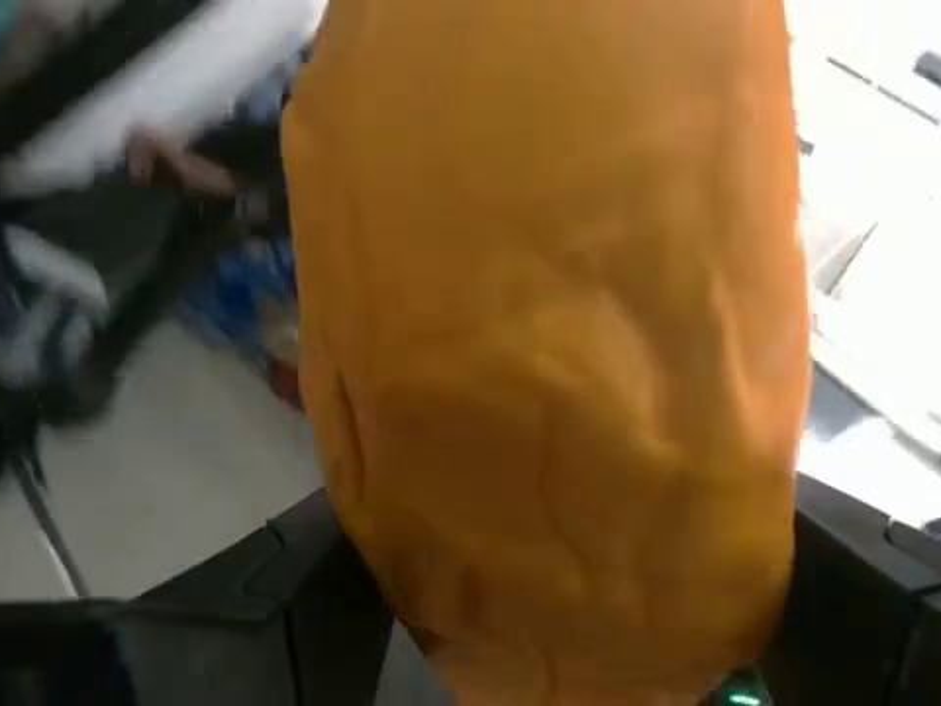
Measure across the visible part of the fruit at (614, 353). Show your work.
Physical span ~ 5.5 cm
Endpoints: (300, 353), (806, 353)
Apparent span = 806 - 300 = 506 px
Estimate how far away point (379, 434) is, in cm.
6.8
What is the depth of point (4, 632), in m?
0.03
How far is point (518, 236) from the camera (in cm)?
6.0
